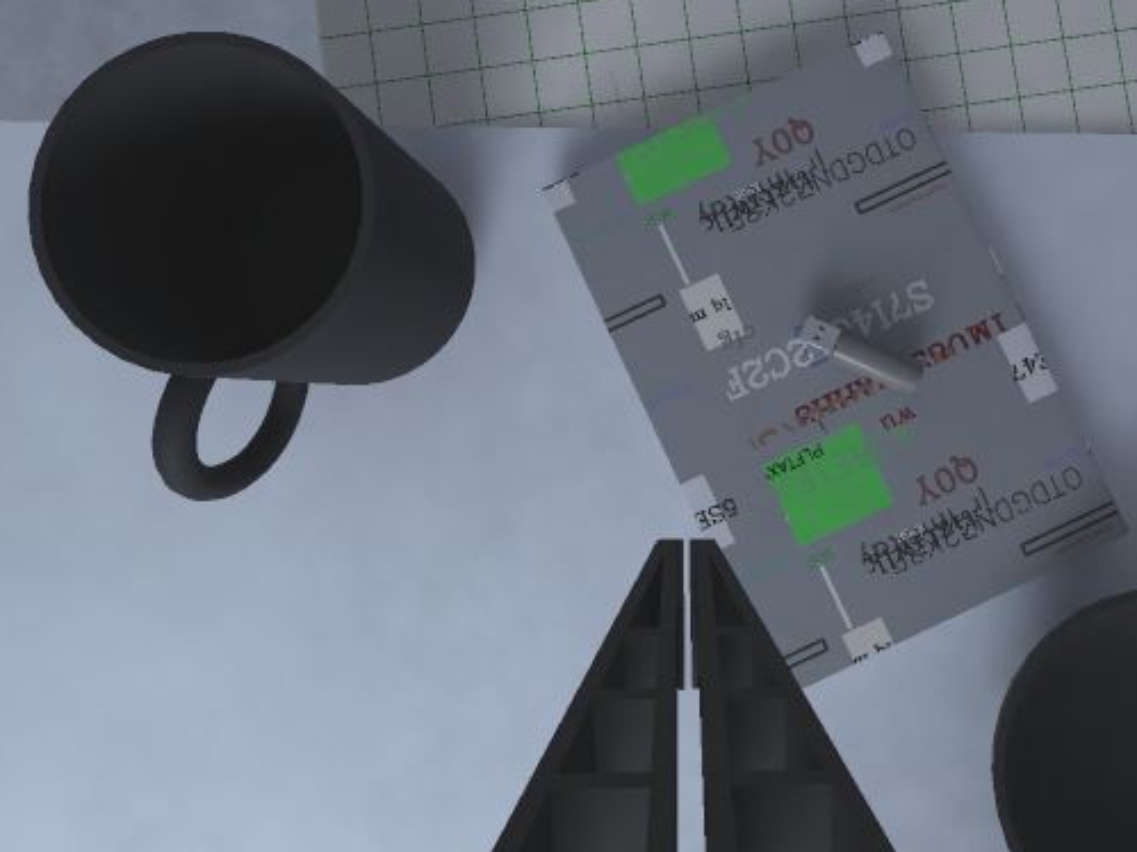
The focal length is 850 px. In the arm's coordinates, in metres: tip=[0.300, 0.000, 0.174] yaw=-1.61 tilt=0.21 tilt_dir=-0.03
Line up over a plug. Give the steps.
Plug: pixel (864, 354)
Where the gripper would land: (686, 474)
Offset right in the image: about 0.060 m
Offset up in the image: about 0.039 m
Image right, in the arm's axes = (cos(yaw), sin(yaw)) = (cos(-1.61), sin(-1.61)) = (-0.039, -0.999)
Image up, in the arm's axes = (-sin(yaw), cos(yaw)) = (0.999, -0.039)
Move = offset right * image right + offset up * image up = 0.060 * (-0.039, -0.999) + 0.039 * (0.999, -0.039) = (0.037, -0.061) m
New position = tip + move = (0.300, 0.000) + (0.037, -0.061) = (0.337, -0.061) m
Distance to move = sqrt(0.037^2 + (-0.061)^2) = 0.071 m
Lined up already (within 0.02 m)? 0.071 >= 0.02, so no
